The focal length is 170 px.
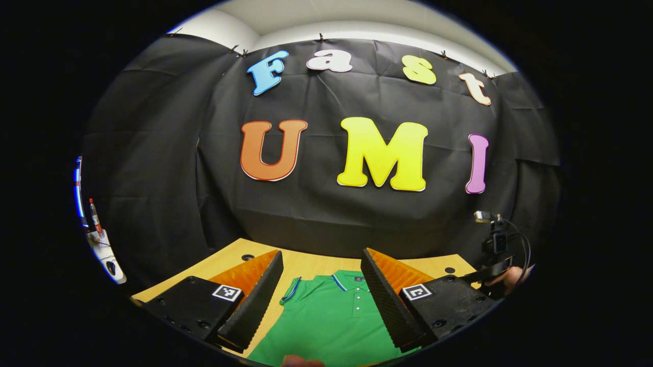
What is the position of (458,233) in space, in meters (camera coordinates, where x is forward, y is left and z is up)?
(0.539, -0.619, -0.248)

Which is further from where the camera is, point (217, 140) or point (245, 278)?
point (217, 140)

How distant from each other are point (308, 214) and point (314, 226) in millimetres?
57

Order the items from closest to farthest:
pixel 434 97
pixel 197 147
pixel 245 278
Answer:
pixel 245 278 → pixel 434 97 → pixel 197 147

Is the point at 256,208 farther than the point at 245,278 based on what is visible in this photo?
Yes

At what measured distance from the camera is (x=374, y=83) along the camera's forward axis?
22.70 inches

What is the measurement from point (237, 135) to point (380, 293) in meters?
0.81

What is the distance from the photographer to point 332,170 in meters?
0.61

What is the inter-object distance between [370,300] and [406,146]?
0.61 m

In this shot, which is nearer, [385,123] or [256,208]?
[385,123]

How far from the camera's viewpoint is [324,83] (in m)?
0.60

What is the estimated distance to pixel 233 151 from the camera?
64.9 cm

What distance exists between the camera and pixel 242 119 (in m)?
0.66

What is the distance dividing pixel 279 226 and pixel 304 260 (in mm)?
191

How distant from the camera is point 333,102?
23.85 inches

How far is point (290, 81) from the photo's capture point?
2.051 ft

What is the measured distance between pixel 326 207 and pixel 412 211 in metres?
0.34

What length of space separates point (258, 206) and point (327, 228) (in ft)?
1.02

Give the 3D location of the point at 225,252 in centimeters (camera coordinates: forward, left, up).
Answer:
(53.2, 41.5, -30.7)

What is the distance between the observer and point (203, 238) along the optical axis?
61.6 cm

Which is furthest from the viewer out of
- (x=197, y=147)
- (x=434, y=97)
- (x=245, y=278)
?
(x=197, y=147)

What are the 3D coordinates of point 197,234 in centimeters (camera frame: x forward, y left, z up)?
(58.8, 63.3, -26.6)

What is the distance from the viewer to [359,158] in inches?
23.32
